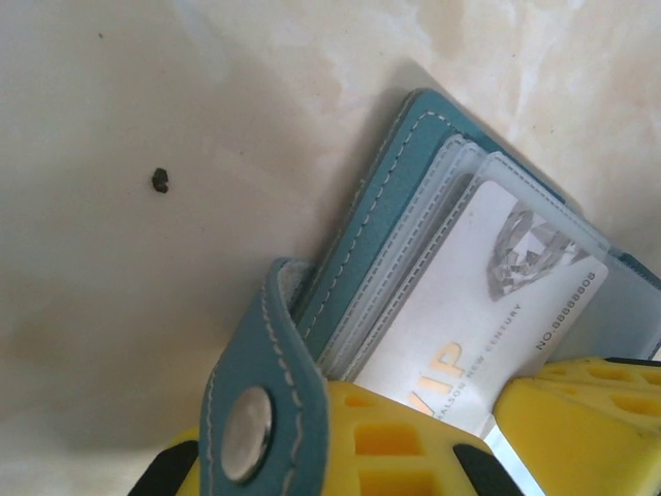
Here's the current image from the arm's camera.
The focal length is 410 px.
Operator: Please tell me the depth of the soft strap near (253, 383) as seen from the camera. Answer in centimetres. A rough figure will do. Answer in JSON.
Robot: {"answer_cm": 6}
Operator: Which of the thin white card near (485, 300) and the round metal snap near (248, 439) is at the greater distance from the camera? Answer in JSON.
Robot: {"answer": "thin white card"}
Operator: the depth at the teal cover near (388, 196), in centimetres? A rough figure will do. Answer in JSON.
Robot: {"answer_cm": 8}
